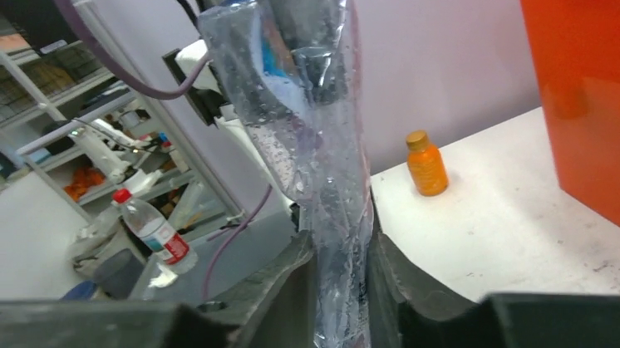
Q1. Kindly provide the distance between the orange bin at pixel x=617, y=46 and the bottle at pixel x=148, y=223. Reply in plain English.
A1. They're about 81.8 cm apart.

Q2. How long is the bottle at pixel x=148, y=223 physically? Reply in plain English.
A2. 22.5 cm, roughly.

Q3. I'm trying to tell which is farther from the camera, the bottle at pixel x=148, y=223 or the orange bin at pixel x=617, y=46. Reply in plain English.
A3. The bottle is further away.

